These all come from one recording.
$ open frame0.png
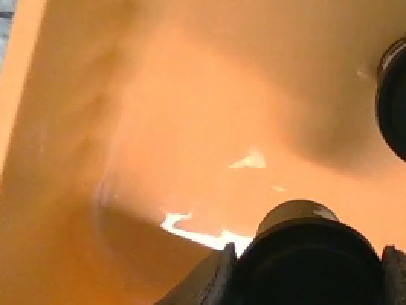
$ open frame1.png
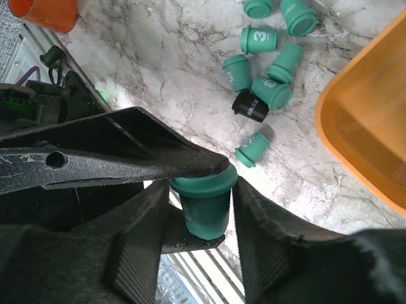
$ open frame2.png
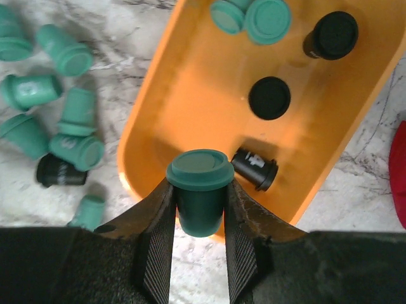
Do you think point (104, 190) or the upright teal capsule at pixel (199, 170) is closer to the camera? the upright teal capsule at pixel (199, 170)
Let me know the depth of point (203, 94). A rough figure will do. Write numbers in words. twenty-five centimetres
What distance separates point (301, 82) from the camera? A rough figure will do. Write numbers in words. twenty-five centimetres
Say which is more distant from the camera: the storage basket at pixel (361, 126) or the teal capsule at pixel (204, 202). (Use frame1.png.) the storage basket
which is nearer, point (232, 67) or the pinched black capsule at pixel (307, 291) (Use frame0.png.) the pinched black capsule at pixel (307, 291)
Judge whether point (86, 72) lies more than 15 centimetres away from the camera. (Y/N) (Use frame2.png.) Y
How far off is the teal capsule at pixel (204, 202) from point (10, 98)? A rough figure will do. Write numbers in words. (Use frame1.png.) twenty-three centimetres
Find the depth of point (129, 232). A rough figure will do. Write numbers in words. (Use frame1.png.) seven centimetres
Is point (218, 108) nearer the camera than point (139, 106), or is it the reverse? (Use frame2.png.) point (139, 106)
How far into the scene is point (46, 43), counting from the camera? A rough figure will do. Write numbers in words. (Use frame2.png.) twenty-two centimetres
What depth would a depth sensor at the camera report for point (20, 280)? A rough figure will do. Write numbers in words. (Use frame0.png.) eighteen centimetres
